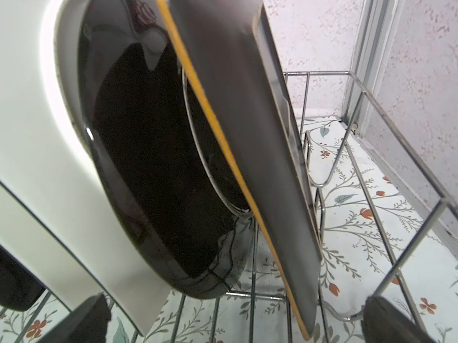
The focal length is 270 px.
**Question:** What lateral correction lines the TCP up with the dark plate at (133, 106)? Reply in plain English.
**Answer:** 2 inches left or so.

**Question:** In the image, to point at the dark plate at (133, 106), up or down for the end effector? Reply in plain English.
**Answer:** Up, in the image.

